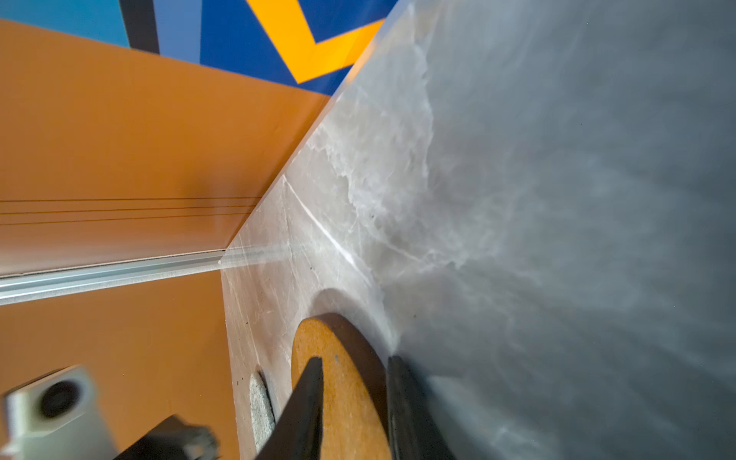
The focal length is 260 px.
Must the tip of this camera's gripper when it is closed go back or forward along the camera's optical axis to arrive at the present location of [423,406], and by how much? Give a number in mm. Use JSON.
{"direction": "back", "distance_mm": 25}

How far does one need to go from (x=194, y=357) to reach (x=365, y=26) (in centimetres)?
71.3

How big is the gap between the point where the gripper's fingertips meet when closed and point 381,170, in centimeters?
7.0

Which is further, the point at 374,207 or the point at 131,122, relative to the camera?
the point at 131,122

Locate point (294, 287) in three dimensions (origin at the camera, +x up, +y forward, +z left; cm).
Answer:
(-4.4, 18.7, 4.7)

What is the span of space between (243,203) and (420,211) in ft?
1.01

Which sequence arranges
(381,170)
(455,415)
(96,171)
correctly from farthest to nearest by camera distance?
1. (96,171)
2. (381,170)
3. (455,415)

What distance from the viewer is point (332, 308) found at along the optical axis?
0.458 ft

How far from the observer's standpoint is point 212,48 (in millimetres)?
119

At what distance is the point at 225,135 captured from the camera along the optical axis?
0.609 feet

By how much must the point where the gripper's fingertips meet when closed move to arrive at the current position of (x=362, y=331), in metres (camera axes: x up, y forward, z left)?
(0.005, 0.022, -0.003)

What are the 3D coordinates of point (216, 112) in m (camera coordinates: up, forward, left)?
(0.064, 0.161, 0.089)

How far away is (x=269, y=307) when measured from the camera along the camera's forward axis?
0.819ft

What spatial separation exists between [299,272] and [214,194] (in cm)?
17.5

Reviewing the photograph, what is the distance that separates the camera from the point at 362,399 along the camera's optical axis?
98 mm

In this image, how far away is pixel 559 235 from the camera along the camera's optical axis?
0.05m

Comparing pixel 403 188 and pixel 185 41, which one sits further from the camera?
pixel 185 41

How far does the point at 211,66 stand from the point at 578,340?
16.9 centimetres

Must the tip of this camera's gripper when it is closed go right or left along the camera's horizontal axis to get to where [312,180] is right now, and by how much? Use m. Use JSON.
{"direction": "left", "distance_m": 0.025}

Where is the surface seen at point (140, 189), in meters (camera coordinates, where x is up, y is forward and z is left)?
(0.029, 0.243, 0.206)

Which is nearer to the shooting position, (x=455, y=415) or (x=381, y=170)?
(x=455, y=415)

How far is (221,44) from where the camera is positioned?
4.64 inches

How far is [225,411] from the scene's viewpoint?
0.59 m

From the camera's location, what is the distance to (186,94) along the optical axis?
142 mm

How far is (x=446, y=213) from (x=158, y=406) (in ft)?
2.44

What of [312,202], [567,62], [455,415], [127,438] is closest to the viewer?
[567,62]

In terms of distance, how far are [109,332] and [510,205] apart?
75.9 cm
